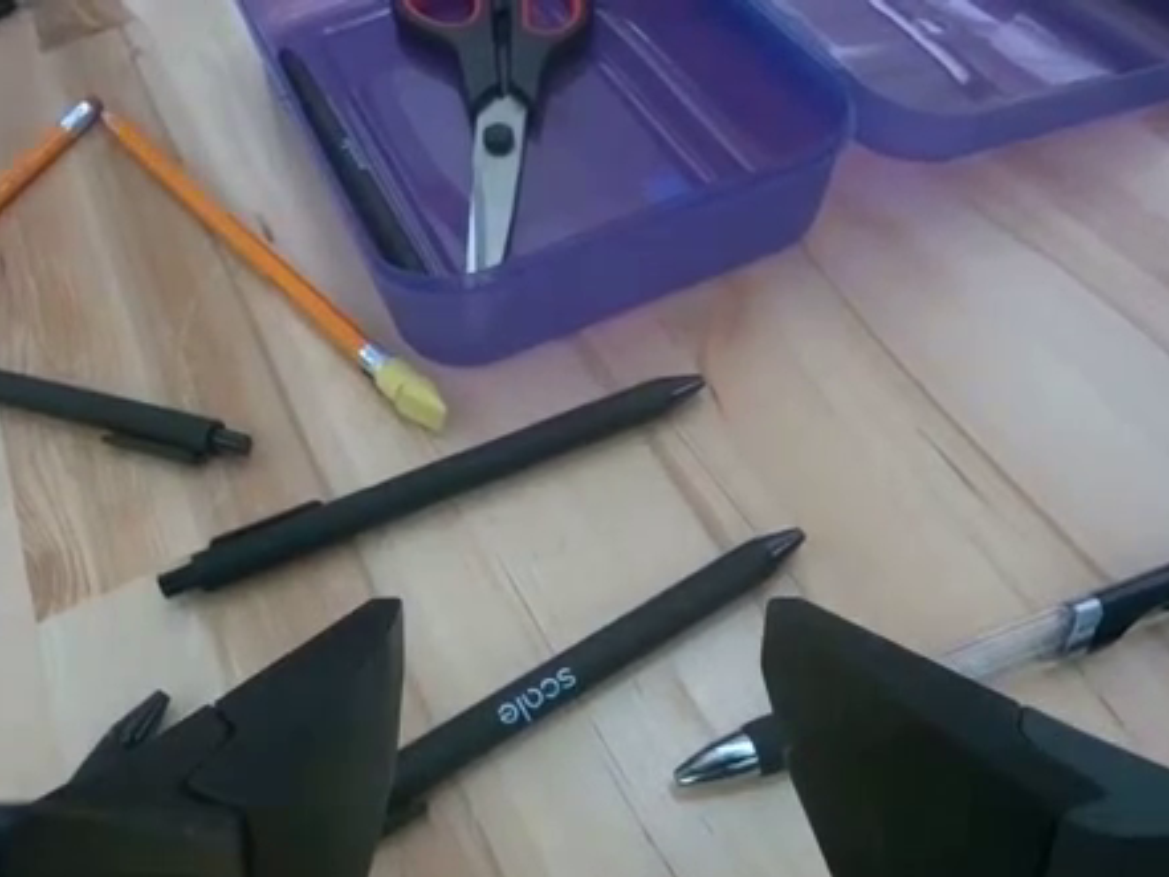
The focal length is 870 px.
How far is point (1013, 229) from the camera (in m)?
0.250
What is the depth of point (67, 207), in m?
0.294
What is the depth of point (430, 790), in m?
0.181
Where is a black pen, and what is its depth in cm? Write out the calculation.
Pixel: (316, 525)
Opposite edges: (159, 585), (699, 379)
Apparent size = sqrt((699 - 159)**2 + (585 - 379)**2) = 578 px
True size ~ 14.4 cm
Depth = focal length * true size / apparent size = 870 * 14.4 / 578 = 21.7 cm
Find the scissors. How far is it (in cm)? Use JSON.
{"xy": [520, 51], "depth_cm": 29.7}
